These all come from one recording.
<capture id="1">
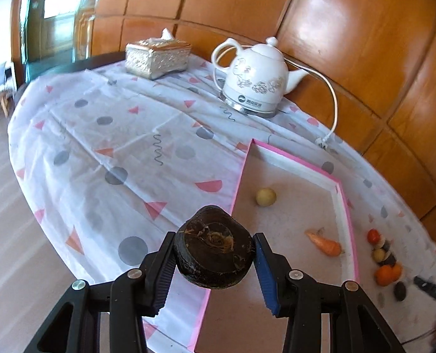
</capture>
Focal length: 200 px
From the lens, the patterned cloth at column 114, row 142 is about 264 mm away.
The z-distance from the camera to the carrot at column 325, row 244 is 222 mm.
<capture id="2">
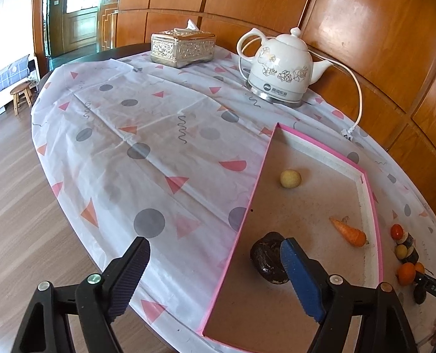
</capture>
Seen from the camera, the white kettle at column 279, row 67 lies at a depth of 363 mm.
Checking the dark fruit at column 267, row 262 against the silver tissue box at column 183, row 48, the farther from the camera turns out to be the silver tissue box.
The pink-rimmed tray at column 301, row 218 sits 213 mm from the camera.
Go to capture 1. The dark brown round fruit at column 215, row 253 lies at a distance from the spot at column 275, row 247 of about 146 mm.
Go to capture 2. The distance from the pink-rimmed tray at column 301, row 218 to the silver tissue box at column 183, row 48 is 488 mm.
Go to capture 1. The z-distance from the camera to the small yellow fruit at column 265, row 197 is 241 mm.
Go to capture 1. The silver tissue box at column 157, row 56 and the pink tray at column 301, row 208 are 478 mm apart.
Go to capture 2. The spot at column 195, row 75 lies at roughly 429 mm from the camera.
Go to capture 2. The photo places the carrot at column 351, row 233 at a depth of 197 mm.
